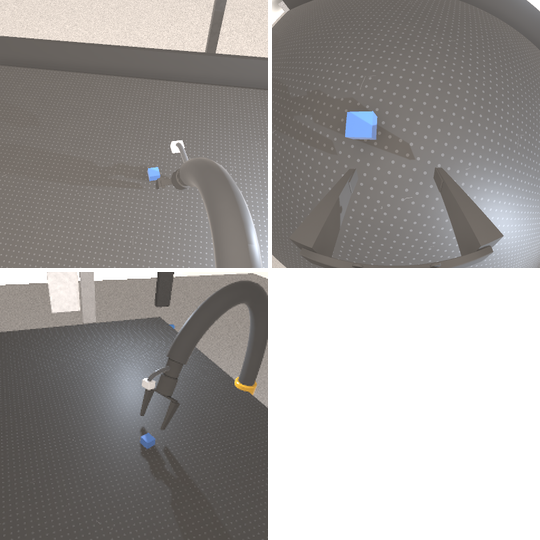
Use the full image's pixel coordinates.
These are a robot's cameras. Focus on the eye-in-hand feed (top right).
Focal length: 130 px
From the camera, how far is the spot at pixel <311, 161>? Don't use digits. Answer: one hundred sixty-seven millimetres
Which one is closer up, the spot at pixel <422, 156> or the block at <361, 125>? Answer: the block at <361, 125>
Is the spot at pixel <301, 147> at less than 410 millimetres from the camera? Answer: yes
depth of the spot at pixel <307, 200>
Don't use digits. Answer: one hundred fifty-eight millimetres
